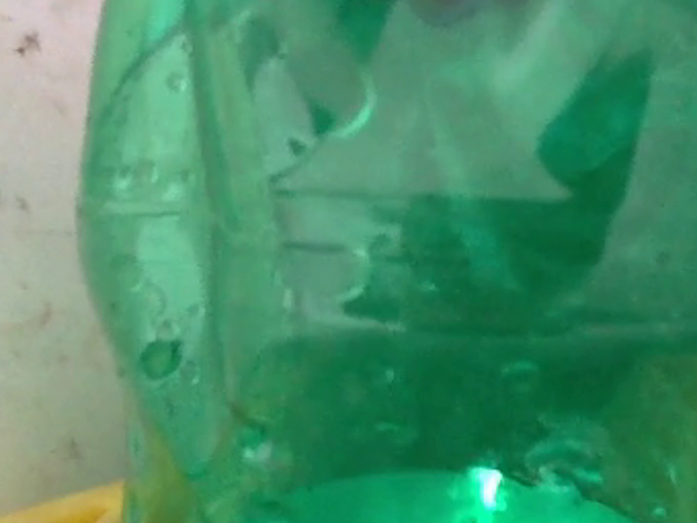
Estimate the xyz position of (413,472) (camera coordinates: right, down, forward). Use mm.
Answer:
(5, 17, 64)

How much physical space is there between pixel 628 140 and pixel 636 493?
0.095ft

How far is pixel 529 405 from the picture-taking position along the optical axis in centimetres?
6.4

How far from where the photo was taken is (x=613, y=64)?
0.065 meters

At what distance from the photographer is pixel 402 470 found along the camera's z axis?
0.064 m

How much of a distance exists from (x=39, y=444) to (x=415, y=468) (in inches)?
2.27

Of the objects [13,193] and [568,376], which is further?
[13,193]

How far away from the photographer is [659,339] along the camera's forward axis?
0.065 m

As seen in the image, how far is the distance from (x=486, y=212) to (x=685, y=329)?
0.067ft

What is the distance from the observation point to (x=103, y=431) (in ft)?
0.357

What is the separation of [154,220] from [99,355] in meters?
0.045

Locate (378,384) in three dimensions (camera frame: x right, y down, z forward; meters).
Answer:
(0.002, 0.010, 0.065)

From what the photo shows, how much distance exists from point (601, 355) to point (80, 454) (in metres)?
0.070

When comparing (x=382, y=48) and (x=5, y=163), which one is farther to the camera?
(x=5, y=163)

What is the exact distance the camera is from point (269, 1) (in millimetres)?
67

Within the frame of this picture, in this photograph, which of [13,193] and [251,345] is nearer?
[251,345]

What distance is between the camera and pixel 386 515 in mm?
63

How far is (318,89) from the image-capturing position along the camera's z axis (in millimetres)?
65

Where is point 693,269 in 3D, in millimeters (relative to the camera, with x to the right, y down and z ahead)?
(30, 1, 66)

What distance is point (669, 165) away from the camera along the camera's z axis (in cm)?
6.6

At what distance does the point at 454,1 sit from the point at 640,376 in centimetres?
3.6
